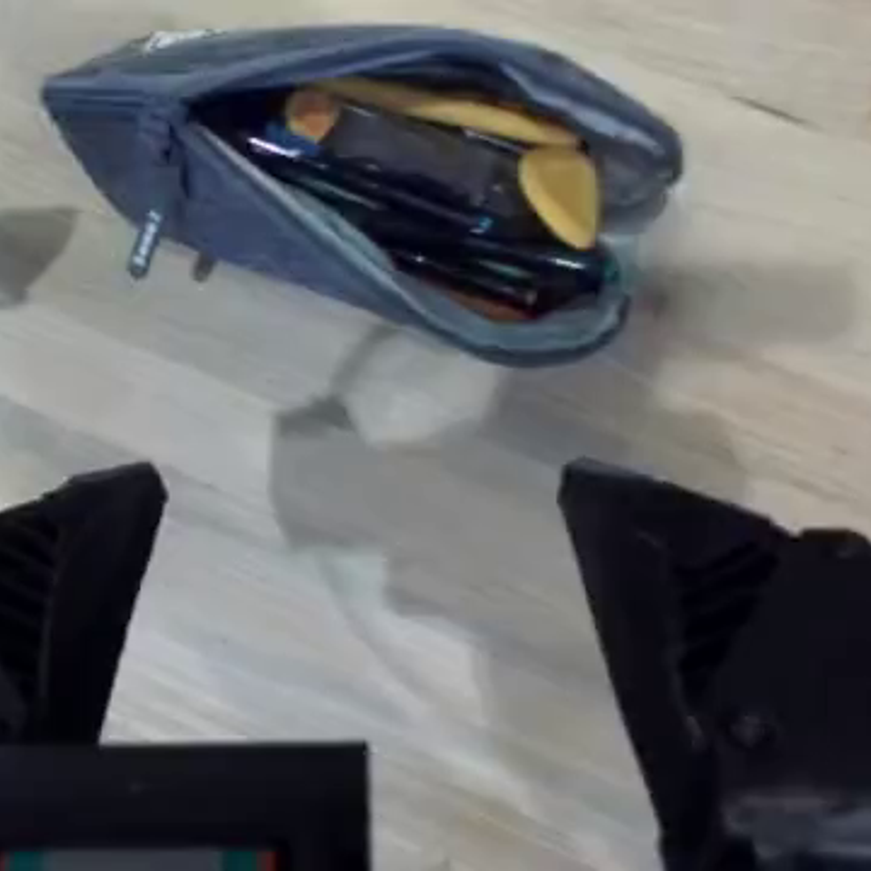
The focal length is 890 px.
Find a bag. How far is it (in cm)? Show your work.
Pixel: (175, 177)
Edge pixels: (44, 89), (636, 234)
Span in pixels = √((636 - 44)² + (234 - 89)²) = 609 px
Physical span ≈ 22.1 cm
Distance from the camera = focal length · physical span / span in pixels = 890 · 22.1 / 609 = 32.3 cm
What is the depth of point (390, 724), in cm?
39.5
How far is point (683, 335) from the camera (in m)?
0.360
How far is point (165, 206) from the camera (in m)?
0.335
